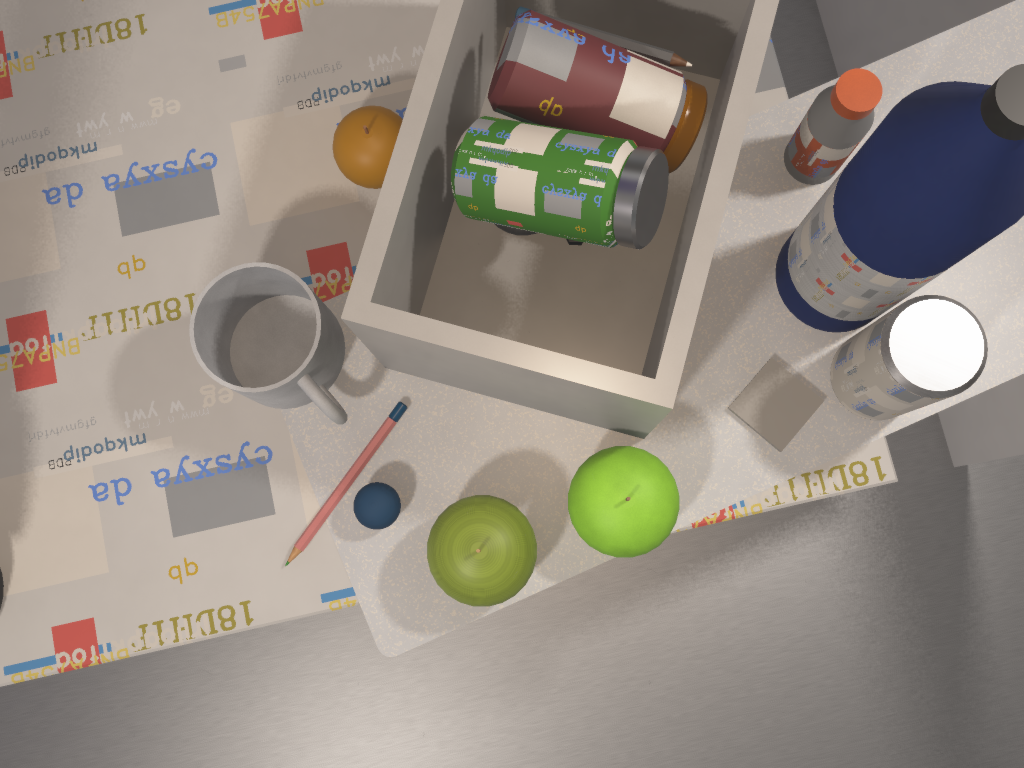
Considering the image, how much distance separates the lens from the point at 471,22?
66.6cm

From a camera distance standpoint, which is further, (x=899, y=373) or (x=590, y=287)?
(x=590, y=287)

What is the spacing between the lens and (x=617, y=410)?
64.8 centimetres

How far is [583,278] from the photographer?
767 millimetres

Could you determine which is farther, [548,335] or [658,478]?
[548,335]

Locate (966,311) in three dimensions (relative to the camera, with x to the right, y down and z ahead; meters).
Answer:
(0.283, -0.045, 0.634)

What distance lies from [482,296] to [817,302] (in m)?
0.242

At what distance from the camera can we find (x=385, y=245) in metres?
0.603

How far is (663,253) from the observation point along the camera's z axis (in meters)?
0.768

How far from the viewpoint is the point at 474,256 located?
0.773 m

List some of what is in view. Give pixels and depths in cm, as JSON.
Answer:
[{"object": "can", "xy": [910, 358], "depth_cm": 63.1}, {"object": "mug", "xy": [269, 338], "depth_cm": 76.6}]

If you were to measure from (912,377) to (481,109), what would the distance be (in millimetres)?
378

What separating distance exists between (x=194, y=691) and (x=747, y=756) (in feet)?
2.490

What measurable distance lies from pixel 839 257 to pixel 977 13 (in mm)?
641

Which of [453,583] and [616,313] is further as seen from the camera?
[616,313]

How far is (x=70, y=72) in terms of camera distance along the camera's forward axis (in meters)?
0.810

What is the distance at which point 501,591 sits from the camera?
2.229 ft

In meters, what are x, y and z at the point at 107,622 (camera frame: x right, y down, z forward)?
(-0.295, 0.174, 0.742)
